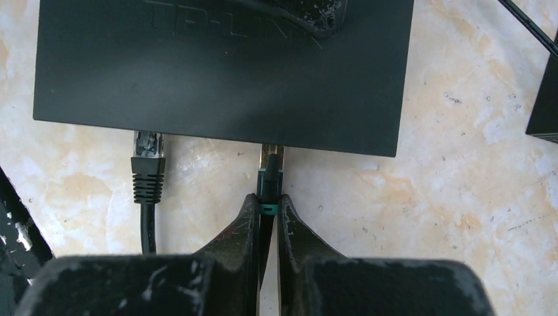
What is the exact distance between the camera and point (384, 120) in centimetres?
13.0

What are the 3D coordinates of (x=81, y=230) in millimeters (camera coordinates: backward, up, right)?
(-145, -36, -102)

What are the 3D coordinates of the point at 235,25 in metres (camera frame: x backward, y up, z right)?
(-0.123, 0.058, -0.019)

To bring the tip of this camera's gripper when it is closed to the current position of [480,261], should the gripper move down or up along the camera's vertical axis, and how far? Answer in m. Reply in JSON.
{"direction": "down", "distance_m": 0.040}

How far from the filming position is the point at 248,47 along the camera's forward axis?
12.3cm

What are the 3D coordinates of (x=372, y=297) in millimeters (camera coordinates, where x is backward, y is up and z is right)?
(-31, -15, 10)

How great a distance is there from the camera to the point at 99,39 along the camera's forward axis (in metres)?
0.117

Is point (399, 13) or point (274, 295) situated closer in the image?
point (399, 13)

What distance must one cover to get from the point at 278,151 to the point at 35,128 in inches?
4.78

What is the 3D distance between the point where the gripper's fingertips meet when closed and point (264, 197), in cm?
1.7

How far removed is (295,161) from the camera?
15.3 centimetres

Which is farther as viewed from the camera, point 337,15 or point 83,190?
point 83,190

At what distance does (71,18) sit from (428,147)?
7.21 inches

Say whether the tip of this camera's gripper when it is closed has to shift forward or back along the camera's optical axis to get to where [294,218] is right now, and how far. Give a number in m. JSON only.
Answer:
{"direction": "back", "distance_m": 0.041}

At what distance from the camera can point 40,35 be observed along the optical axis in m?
0.115

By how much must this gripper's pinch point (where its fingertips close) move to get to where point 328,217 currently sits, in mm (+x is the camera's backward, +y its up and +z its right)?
(-8, -11, 31)

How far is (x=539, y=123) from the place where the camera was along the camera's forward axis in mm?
160

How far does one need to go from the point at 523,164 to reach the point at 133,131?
21.6 centimetres

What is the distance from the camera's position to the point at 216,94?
0.123 metres

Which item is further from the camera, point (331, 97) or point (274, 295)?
point (274, 295)

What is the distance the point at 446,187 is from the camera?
0.534 ft

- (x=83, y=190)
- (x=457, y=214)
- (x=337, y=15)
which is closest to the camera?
(x=337, y=15)

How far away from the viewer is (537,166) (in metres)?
0.168

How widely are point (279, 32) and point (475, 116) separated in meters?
0.123

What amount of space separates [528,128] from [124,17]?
220 millimetres

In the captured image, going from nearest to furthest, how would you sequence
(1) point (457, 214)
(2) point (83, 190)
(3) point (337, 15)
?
(3) point (337, 15) < (2) point (83, 190) < (1) point (457, 214)

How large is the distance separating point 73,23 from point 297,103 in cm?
9.8
